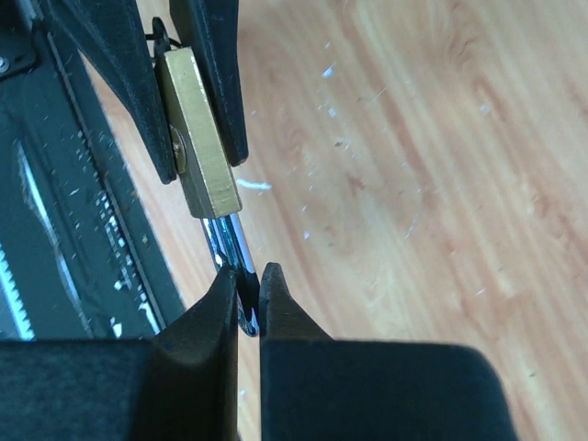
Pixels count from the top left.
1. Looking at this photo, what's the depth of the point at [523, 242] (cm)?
39.5 cm
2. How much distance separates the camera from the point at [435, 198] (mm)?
395 mm
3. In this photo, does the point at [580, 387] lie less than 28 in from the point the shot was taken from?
yes
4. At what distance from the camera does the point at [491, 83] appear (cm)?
40.3 cm
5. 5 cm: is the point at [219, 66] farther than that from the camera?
yes
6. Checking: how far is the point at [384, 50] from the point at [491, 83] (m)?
0.112 m
